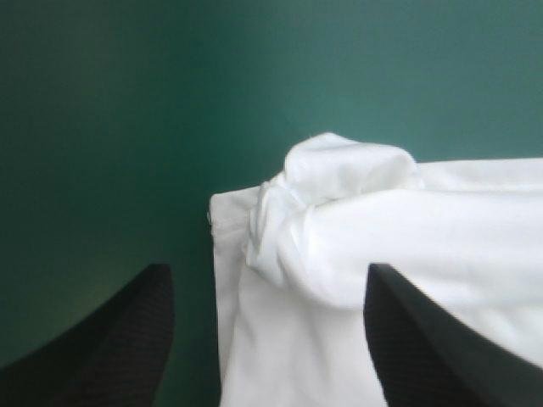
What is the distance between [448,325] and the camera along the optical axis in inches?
3.32

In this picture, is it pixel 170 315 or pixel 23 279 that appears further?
pixel 23 279

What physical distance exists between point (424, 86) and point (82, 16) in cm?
20.7

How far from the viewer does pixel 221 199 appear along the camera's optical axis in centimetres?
24.1

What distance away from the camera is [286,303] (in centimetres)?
23.5

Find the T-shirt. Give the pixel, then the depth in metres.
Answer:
(356, 220), 0.237 metres

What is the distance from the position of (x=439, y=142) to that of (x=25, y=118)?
242 mm

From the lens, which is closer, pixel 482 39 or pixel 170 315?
pixel 170 315

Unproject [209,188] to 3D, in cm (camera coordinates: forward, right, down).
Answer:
(24.3, -3.4, 0.3)

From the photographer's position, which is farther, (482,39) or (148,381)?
(482,39)

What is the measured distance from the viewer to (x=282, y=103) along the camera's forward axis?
9.67 inches

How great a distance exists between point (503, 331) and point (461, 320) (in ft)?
0.075

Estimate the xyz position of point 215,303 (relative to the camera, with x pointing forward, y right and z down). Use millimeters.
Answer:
(238, -29, 68)

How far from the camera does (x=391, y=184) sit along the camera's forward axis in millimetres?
237

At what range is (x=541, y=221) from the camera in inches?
9.22

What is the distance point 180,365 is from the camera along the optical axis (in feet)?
0.773

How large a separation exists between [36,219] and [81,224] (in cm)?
2.7

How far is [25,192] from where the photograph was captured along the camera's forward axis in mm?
247
